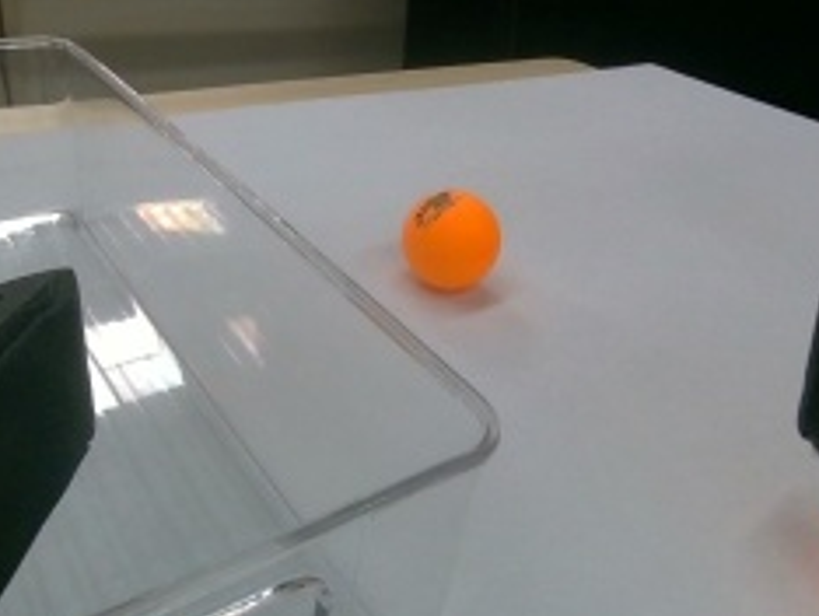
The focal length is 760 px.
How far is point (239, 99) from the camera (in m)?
0.555
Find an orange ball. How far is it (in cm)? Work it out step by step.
Pixel: (453, 229)
Endpoints: (451, 190), (451, 288)
Apparent size = 288 - 190 = 98 px
Real size ≈ 3.8 cm
Distance = focal length · real size / apparent size = 760 · 3.8 / 98 = 29.5 cm
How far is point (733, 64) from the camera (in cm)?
103.7
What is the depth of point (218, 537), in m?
0.193
